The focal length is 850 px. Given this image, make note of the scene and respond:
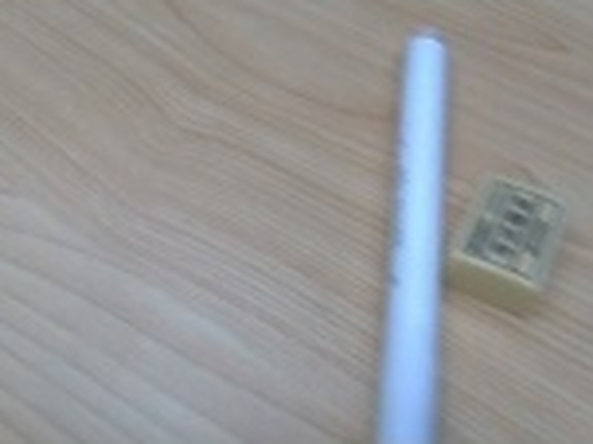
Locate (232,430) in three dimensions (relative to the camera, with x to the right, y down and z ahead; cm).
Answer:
(-1.4, 4.6, 18.4)

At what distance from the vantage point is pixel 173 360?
0.637 ft

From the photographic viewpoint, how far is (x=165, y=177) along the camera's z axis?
231 mm

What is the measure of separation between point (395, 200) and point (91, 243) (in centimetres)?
7.9

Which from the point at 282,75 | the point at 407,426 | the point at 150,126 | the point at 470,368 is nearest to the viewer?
the point at 407,426

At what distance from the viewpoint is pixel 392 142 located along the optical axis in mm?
249

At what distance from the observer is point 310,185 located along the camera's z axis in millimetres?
235

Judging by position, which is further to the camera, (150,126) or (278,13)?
(278,13)

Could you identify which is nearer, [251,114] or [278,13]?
[251,114]

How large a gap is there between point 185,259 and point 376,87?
89mm

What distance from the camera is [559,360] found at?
20.6cm

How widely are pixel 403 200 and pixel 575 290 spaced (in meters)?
0.05

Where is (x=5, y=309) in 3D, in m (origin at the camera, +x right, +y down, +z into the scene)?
(-0.070, 0.021, 0.198)

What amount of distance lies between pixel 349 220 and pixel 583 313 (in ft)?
0.20

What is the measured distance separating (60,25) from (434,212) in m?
0.14

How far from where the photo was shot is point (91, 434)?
0.18 metres

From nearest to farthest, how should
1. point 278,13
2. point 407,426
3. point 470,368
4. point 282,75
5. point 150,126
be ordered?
point 407,426, point 470,368, point 150,126, point 282,75, point 278,13

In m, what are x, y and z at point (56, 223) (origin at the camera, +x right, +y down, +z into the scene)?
(-0.063, 0.000, 0.217)

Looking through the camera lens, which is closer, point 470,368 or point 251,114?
point 470,368

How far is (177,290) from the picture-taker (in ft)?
0.68

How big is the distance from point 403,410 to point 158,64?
0.14 m

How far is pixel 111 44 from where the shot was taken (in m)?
0.27

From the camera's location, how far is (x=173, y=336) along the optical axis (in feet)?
0.65
